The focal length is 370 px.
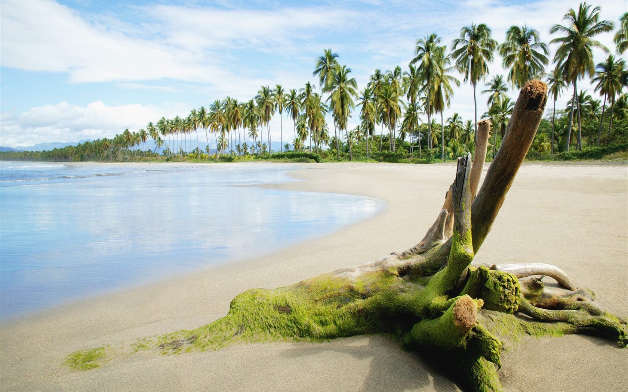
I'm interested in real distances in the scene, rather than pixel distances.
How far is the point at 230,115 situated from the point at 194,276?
77.7 m

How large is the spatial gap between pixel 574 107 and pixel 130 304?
58948mm

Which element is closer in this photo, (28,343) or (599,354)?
(599,354)

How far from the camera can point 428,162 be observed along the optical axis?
4072 cm

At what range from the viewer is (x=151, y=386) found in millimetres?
2350

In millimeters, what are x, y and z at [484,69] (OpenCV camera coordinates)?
(19049, -14125, 40812)

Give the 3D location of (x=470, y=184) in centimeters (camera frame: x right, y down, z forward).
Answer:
(117, -9, 274)

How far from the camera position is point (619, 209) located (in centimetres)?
733

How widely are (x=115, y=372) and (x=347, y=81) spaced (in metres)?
53.6

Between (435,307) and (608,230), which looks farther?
(608,230)

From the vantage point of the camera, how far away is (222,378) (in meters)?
2.40

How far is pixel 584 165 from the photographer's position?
887 inches

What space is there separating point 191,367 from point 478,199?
2.31m

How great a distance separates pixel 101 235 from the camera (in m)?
7.57

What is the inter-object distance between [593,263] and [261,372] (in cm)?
397

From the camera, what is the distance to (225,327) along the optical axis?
295 centimetres

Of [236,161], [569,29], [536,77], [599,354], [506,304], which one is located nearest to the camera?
[506,304]

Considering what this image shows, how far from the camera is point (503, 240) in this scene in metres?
5.68

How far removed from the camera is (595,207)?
767 centimetres

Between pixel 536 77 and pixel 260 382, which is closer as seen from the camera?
pixel 260 382

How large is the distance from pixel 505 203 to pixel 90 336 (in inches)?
368

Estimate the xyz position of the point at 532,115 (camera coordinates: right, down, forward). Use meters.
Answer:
(1.26, -0.46, 2.10)

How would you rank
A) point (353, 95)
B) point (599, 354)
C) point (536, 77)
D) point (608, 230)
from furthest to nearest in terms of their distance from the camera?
point (353, 95)
point (536, 77)
point (608, 230)
point (599, 354)
